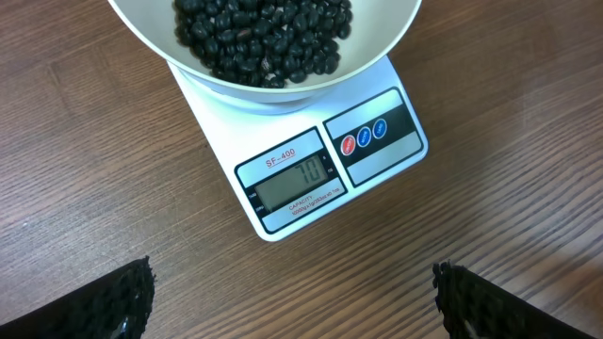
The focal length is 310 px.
Q: Which way should you move, and how far in each direction, so you point directly at the bowl seen at <383, 17>?
A: Approximately 4.9 centimeters right and 7.4 centimeters up.
Q: how far do the fingers have to go forward to get to the bowl seen at <383, 17>
A: Roughly 13.2 centimeters ahead of the tips.
Q: how much distance between gripper fingers and the grey display seen at <304, 175>
A: 13.3 centimeters, roughly.
